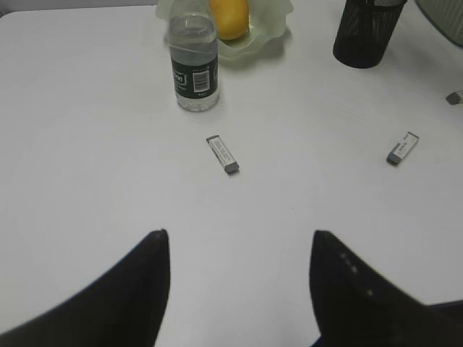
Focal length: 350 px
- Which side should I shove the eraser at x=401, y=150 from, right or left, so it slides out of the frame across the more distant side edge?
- right
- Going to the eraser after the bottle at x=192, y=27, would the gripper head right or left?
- right
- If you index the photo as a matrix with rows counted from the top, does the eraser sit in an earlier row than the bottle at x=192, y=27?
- no
